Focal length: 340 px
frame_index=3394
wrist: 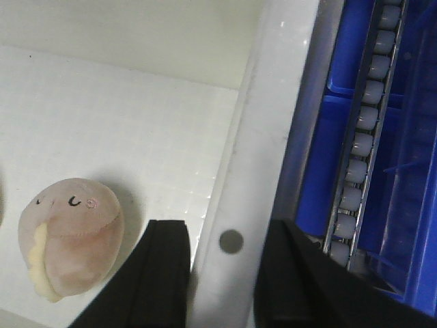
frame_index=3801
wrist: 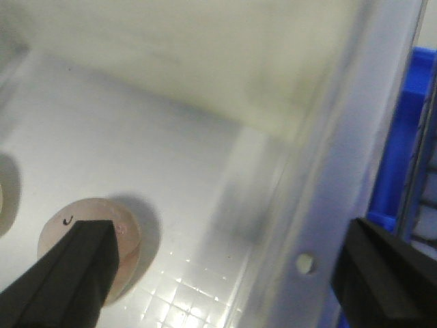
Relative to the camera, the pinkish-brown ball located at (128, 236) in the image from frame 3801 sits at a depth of 10.6in.
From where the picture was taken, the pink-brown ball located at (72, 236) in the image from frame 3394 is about 9.8in away.
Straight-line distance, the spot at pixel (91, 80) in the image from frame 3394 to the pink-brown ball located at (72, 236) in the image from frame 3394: 7.2in.
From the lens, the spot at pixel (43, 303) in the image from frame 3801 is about 2.8in away.
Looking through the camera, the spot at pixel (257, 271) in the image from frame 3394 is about 3.9in away.
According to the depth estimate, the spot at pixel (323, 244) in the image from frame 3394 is 16.2in from the camera.
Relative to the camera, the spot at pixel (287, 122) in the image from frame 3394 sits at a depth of 4.3in.
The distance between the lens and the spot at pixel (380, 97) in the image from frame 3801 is 3.8in.
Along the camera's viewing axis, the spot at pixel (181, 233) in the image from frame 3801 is 12.8in out.
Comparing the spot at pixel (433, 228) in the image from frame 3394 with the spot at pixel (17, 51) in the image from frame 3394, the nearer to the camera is the spot at pixel (433, 228) in the image from frame 3394.
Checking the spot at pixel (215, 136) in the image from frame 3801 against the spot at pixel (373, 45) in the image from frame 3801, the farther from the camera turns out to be the spot at pixel (215, 136) in the image from frame 3801.
